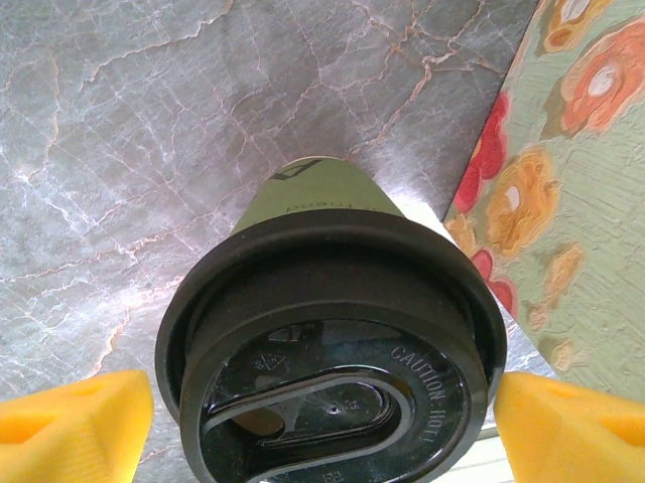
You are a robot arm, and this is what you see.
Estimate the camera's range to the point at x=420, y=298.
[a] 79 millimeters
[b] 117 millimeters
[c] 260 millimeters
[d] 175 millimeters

[a]

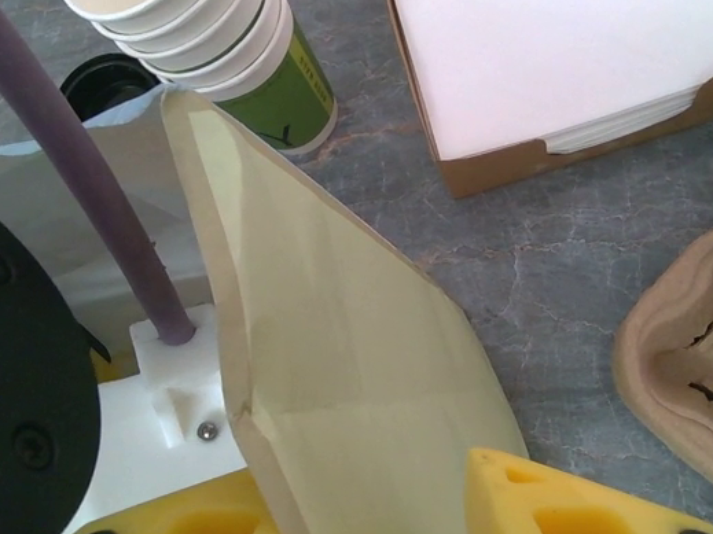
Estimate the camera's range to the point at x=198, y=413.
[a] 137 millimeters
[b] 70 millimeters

[a]

